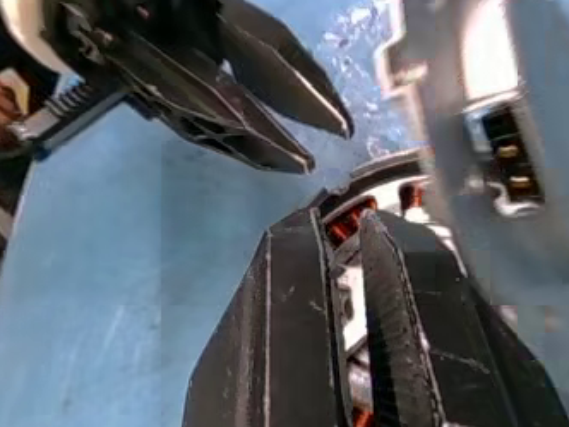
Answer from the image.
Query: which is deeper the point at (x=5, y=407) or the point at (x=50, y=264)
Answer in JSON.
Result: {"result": "point at (x=50, y=264)"}
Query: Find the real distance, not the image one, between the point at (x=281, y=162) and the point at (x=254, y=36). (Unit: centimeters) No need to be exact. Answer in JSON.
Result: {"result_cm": 4}
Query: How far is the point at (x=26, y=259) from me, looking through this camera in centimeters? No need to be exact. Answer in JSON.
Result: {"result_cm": 30}
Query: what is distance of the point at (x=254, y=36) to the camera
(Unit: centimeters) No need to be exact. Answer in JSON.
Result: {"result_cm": 19}
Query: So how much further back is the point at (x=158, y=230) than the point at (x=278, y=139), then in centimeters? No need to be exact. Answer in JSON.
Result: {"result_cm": 10}
